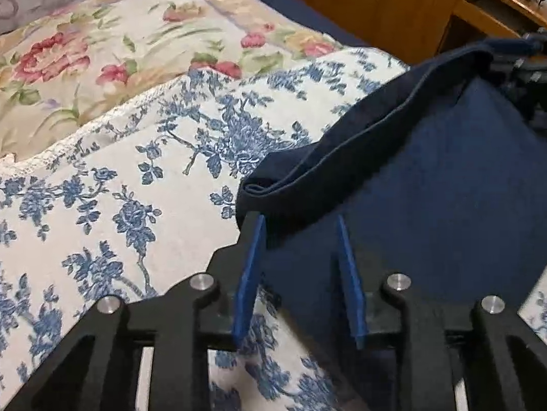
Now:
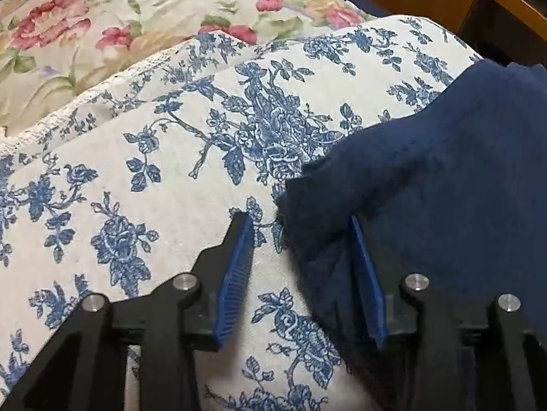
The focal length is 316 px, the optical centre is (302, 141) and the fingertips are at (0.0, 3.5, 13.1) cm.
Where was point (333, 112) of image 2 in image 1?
[287, 128]
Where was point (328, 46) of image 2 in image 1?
[286, 79]
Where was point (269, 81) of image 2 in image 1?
[240, 108]
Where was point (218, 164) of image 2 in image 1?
[203, 165]
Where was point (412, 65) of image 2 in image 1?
[355, 89]
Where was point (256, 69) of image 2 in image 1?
[230, 99]
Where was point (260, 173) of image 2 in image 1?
[232, 170]
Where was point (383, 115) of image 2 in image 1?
[325, 128]
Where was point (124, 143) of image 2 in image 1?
[135, 153]
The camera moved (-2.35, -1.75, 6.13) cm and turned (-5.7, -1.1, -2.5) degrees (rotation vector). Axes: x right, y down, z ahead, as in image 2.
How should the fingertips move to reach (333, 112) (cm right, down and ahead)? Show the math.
In image 1: (287, 128)
Lens distortion: small
With the camera's turn undone = (287, 128) rotated by (5.7, 1.1, 2.5) degrees = (294, 96)
Shift in x = 294 - 333 = -39 px
Pixels from centre = 294 - 302 = -8 px
Depth = (focal length * move right - pixels from centre * move ahead) / shift = (316 * (-2.35) - (-8) * 6.13) / (-39) = (-742.6 - (-49.04)) / (-39) = -693.56 / (-39) = 17.8 cm
Right of the camera = (x - centre x) * depth / focal length = (333 - 302) * 17.8 / 316 = 1.7 cm
Down from the camera = (y - centre y) * depth / focal length = (112 - 141) * 17.8 / 316 = -1.6 cm
From the fingertips = (right, down, depth) - fingertips = (1.7, -1.6, 17.8) - (0.0, 3.5, 13.1) = (1.7, -5.1, 4.7) cm
Would closing now pinch that exact spot? no
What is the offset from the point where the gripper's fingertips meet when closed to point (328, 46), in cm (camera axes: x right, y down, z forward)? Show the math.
In image 1: (286, 79)
Lens distortion: small
With the camera's turn undone = (286, 79) rotated by (5.7, 1.1, 2.5) degrees = (295, 45)
Shift in x = 295 - 328 = -33 px
Pixels from centre = 295 - 302 = -7 px
Depth = (focal length * move right - pixels from centre * move ahead) / shift = (316 * (-2.35) - (-7) * 6.13) / (-33) = (-742.6 - (-42.91)) / (-33) = -699.69 / (-33) = 21.2 cm
Right of the camera = (x - centre x) * depth / focal length = (328 - 302) * 21.2 / 316 = 1.7 cm
Down from the camera = (y - centre y) * depth / focal length = (46 - 141) * 21.2 / 316 = -6.4 cm
From the fingertips = (right, down, depth) - fingertips = (1.7, -6.4, 21.2) - (0.0, 3.5, 13.1) = (1.7, -9.9, 8.1) cm
Would closing now pinch that exact spot? no
